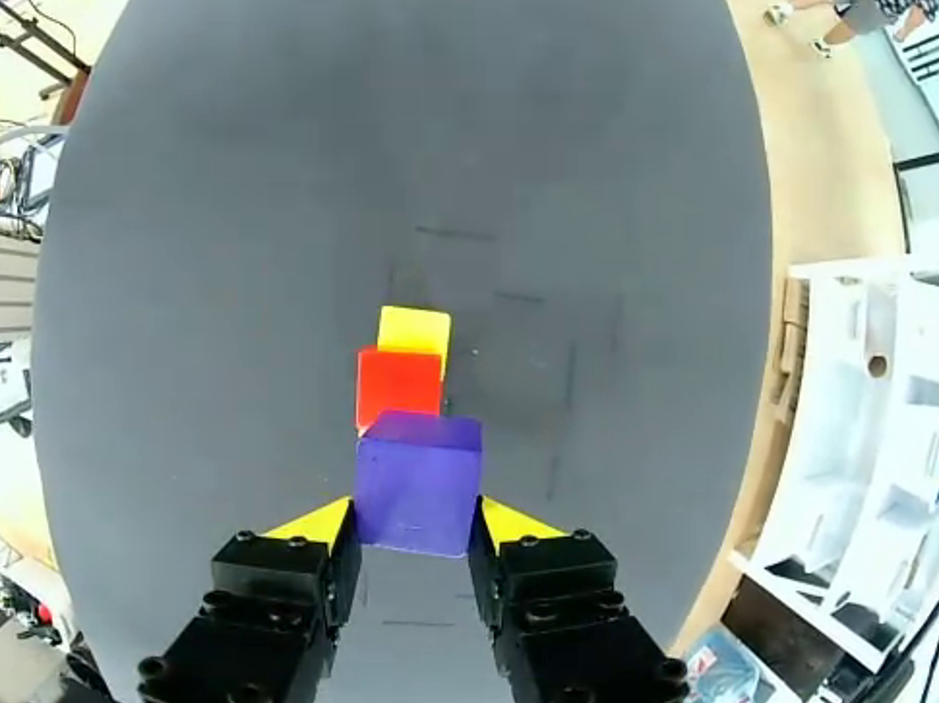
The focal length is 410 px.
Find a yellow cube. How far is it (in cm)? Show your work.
Pixel: (405, 330)
Opposite edges: (377, 336), (448, 345)
Size in the image = √((448 − 377)² + (345 − 336)²) = 72 px
Physical size ≈ 3.1 cm
Distance from the camera = focal length × physical size / size in the image = 410 × 3.1 / 72 = 17.7 cm
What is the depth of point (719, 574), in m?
1.112
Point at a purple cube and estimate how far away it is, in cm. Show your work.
Pixel: (419, 463)
Opposite edges: (354, 477), (480, 489)
Size in the image = √((480 − 354)² + (489 − 477)²) = 127 px
Physical size ≈ 3.0 cm
Distance from the camera = focal length × physical size / size in the image = 410 × 3.0 / 127 = 9.7 cm
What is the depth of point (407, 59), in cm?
24.7
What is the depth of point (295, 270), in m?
0.255
